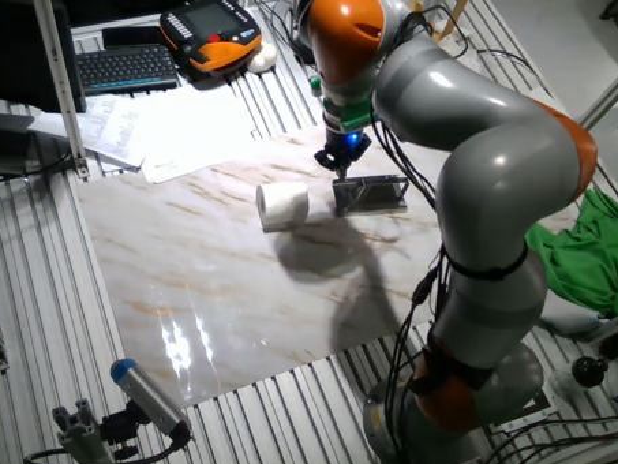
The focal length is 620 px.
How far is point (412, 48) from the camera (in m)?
0.90
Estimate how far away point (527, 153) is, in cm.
75.1
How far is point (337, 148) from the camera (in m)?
1.25
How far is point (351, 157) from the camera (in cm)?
128.7
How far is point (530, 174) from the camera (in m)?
0.74
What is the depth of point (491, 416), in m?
0.96
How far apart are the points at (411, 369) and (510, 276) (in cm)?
25.9
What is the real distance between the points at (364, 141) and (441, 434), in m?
0.60
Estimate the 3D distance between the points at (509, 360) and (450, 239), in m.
0.29
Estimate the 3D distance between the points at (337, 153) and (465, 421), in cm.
57.4
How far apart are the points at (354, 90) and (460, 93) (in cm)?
26.7
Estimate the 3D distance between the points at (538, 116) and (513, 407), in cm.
45.2
